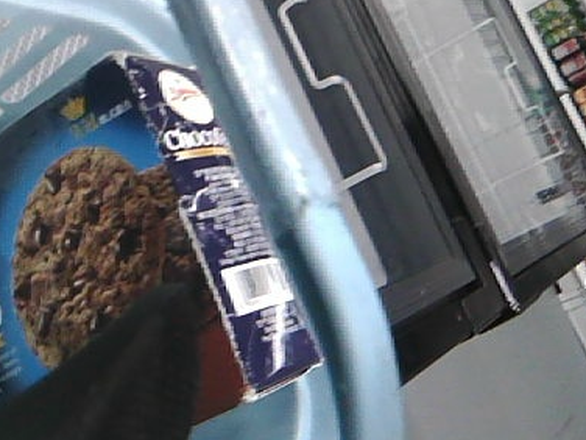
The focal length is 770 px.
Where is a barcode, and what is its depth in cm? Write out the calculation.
Pixel: (256, 286)
Opposite edges: (251, 262), (262, 307)
Size in the image = √((262 - 251)² + (307 - 262)²) = 46 px
Actual size ≈ 1.6 cm
Distance = focal length · actual size / size in the image = 770 · 1.6 / 46 = 26.8 cm
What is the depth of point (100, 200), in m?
0.260
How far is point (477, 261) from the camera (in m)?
0.845
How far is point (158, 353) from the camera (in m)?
0.102
